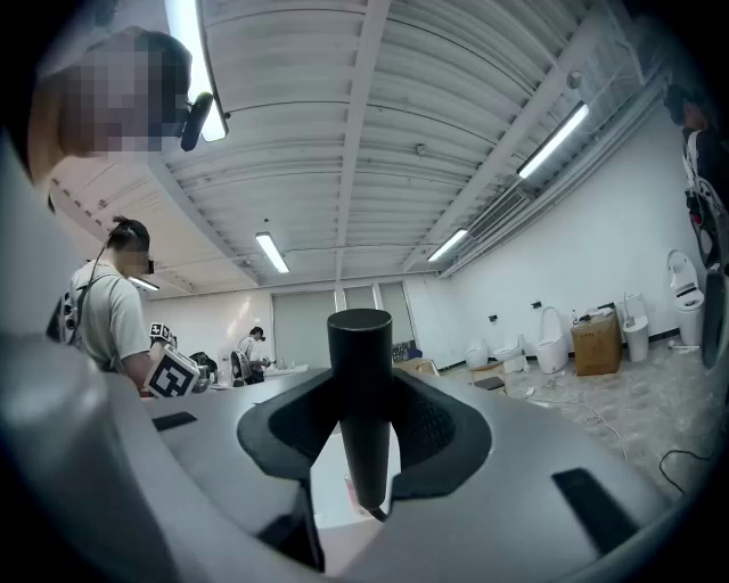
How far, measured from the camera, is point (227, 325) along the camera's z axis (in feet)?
11.745

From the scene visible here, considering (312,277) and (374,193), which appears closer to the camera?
(374,193)

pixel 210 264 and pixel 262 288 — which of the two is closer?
pixel 210 264

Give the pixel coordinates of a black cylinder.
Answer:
(360, 387)

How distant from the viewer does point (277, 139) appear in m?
1.197

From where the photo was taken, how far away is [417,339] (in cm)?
420.6

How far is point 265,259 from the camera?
3.135 m

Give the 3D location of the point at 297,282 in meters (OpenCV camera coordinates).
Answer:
(-1.661, -0.090, 4.107)

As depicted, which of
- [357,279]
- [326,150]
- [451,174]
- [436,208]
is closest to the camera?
[326,150]

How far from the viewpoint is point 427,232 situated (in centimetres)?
319.4

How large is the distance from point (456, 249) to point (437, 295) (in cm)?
139.3

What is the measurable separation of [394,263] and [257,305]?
11.991 feet

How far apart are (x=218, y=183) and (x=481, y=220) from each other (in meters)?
4.009

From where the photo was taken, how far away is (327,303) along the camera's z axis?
170.22 inches

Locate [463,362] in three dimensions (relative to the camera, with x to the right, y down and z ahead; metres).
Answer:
(2.658, 2.064, 4.079)

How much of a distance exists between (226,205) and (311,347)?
3.340 meters

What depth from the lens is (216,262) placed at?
9.324 ft

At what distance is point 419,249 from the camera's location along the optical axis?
11.711 feet
